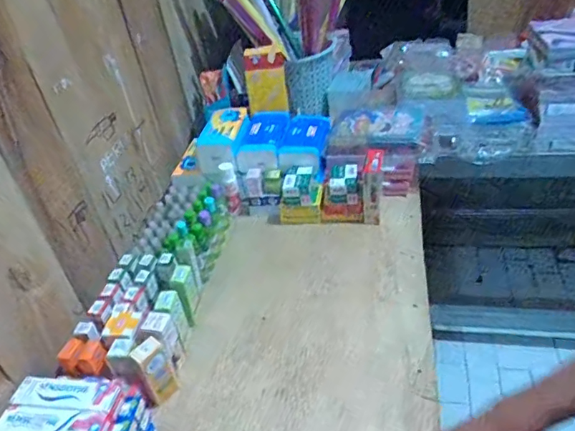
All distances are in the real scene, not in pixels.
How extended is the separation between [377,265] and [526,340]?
1007 millimetres

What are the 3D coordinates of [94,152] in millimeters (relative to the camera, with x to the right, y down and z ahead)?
(-401, -131, 1036)

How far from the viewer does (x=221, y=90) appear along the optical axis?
1445mm

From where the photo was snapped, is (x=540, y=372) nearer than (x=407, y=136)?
No

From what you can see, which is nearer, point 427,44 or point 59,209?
point 59,209

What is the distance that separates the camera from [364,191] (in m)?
1.12

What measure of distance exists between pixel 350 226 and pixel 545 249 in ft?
3.54

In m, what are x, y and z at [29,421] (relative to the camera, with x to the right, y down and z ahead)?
(-0.361, 0.289, 0.703)

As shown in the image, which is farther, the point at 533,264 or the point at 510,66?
the point at 533,264

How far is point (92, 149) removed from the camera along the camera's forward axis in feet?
3.38

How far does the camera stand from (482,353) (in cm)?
172.1

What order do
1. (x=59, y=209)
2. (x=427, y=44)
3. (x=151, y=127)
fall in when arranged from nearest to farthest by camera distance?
(x=59, y=209) < (x=151, y=127) < (x=427, y=44)

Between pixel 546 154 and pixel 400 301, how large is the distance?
2.231 feet

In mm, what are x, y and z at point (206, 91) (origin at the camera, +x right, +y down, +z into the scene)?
(-241, -369, 1484)

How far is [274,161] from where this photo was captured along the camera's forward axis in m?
1.18

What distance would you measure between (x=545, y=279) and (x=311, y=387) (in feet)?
4.87

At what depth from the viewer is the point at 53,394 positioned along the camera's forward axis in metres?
0.74

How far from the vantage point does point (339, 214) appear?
3.677 feet

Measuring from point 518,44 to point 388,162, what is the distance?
869 mm

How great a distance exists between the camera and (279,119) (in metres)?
1.27

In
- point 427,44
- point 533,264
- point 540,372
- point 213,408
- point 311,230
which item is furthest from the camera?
point 533,264

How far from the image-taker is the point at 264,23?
1395mm

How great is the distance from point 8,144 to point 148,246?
0.38m
